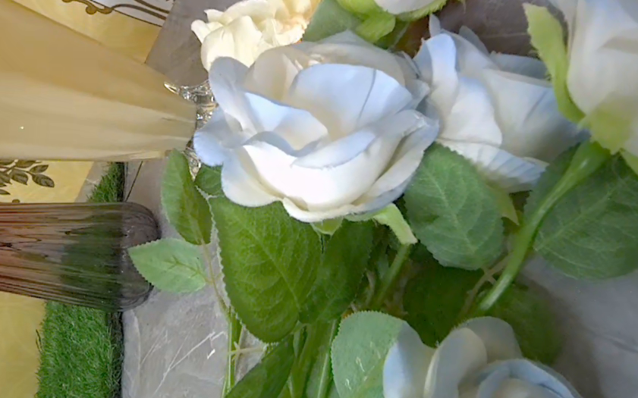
Question: Find the distance between the purple ribbed vase at pixel <14, 251> and the camera.
Answer: The camera is separated from the purple ribbed vase at pixel <14, 251> by 44.0cm.

Question: What's the 3D distance pixel <322, 7> to the purple ribbed vase at pixel <14, 251>?
Answer: Straight-line distance, pixel <322, 7> to the purple ribbed vase at pixel <14, 251>: 37.9cm.

Question: Estimate, in the real 3D scene, the distance from pixel <117, 233> to pixel <543, 239>.
Answer: The segment joining pixel <117, 233> and pixel <543, 239> has a length of 41.7cm.

Question: In this picture, how far from the camera is pixel <313, 271>?
Answer: In this image, the depth of pixel <313, 271> is roughly 19.4cm.

Question: Pixel <322, 7> vs pixel <543, 239>: is the first one farther from the camera? Reply YES or NO.
Answer: YES

Question: Give an estimate of the distance between pixel <537, 372> and pixel <227, 158>.
Answer: The Euclidean distance from pixel <537, 372> to pixel <227, 158> measures 11.6cm.

